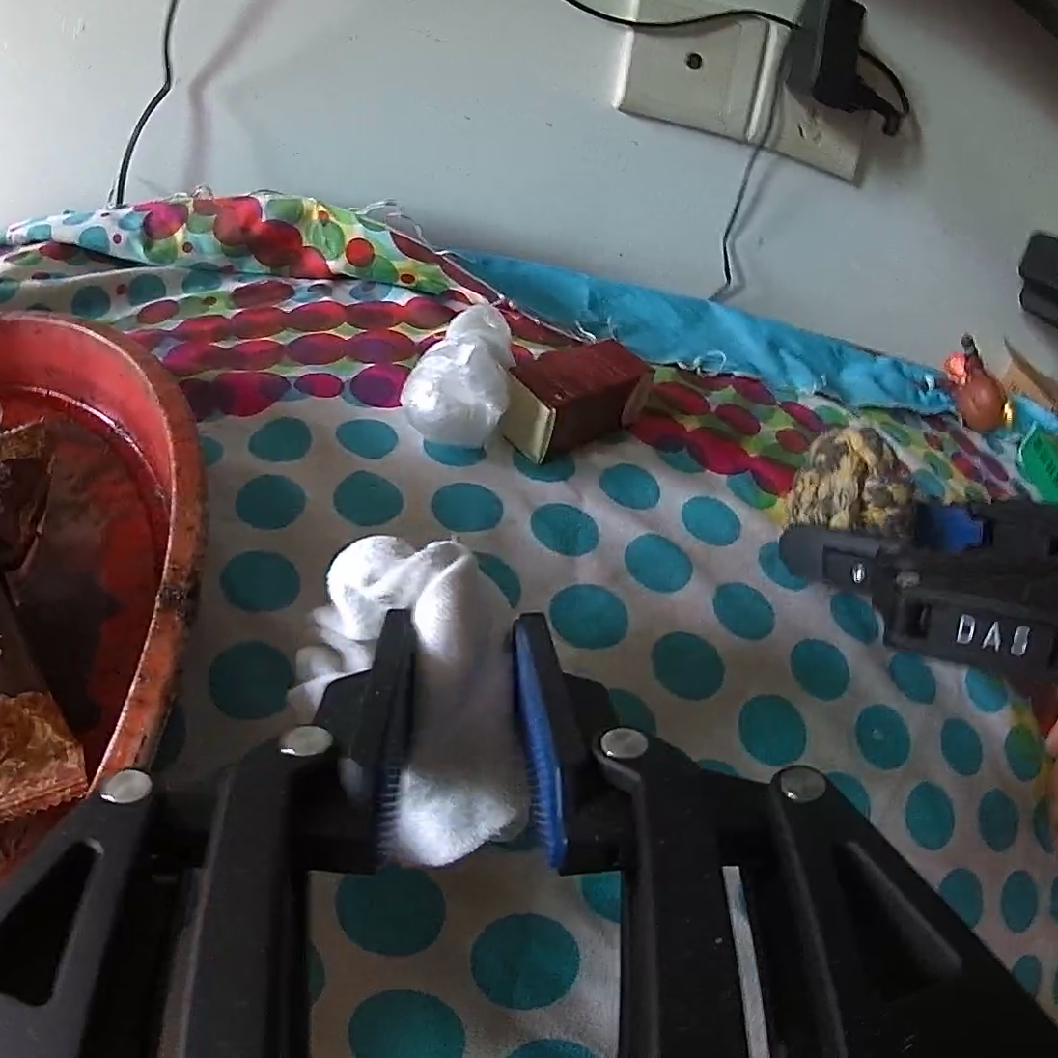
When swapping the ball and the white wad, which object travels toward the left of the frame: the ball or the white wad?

The ball.

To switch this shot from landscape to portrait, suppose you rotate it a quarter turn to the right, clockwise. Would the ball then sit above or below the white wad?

Below.

